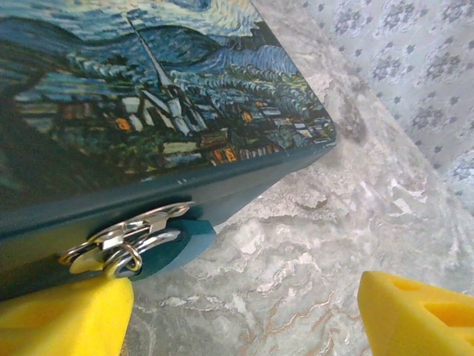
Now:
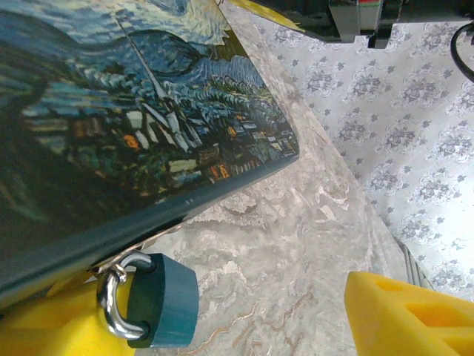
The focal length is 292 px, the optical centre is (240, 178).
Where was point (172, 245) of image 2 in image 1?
[253, 237]
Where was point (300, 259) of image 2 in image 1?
[374, 253]
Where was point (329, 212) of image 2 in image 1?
[405, 205]
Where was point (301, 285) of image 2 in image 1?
hidden
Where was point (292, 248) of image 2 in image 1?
[365, 242]
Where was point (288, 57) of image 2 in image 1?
[350, 47]
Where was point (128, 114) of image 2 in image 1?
moved
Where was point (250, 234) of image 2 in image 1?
[322, 228]
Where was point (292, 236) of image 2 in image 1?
[365, 230]
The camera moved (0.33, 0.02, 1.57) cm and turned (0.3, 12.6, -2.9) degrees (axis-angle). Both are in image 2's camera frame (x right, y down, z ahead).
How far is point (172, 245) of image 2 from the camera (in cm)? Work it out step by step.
Same point in image 1: (253, 237)
Lens distortion: small
Without the rotation = (253, 237) rotated by (-0.3, -12.6, 2.9) degrees = (185, 238)
Parallax in x = 185 − 172 = 13 px
Pixels from centre = 185 − 240 = -55 px
Depth = (focal length × move right − pixels from centre × move ahead) / parallax = (292 × 0.33 − (-55) × 1.57) / 13 = (96.36 − (-86.35)) / 13 = 182.71 / 13 = 14.1 cm
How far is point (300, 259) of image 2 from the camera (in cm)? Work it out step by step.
Same point in image 1: (374, 253)
Lens distortion: small
Without the rotation = (374, 253) rotated by (-0.3, -12.6, 2.9) degrees = (299, 254)
Parallax in y = 254 − 259 = -5 px, too small to triangulate
Depth ≈ 23.2 cm
